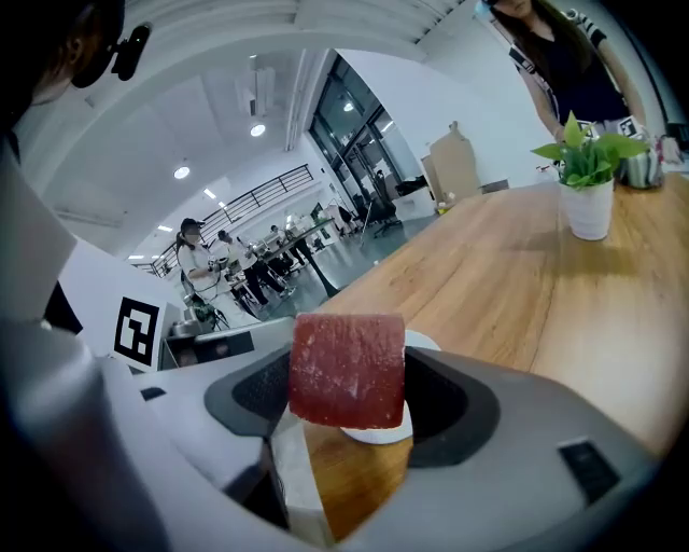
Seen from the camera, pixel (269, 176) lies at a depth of 200.7 inches.
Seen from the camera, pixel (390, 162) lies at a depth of 138.9 inches.
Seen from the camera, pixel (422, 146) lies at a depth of 94.9 inches.
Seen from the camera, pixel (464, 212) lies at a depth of 21.0 inches.
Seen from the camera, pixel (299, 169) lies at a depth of 208.2 inches.
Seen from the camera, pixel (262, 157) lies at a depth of 191.0 inches.
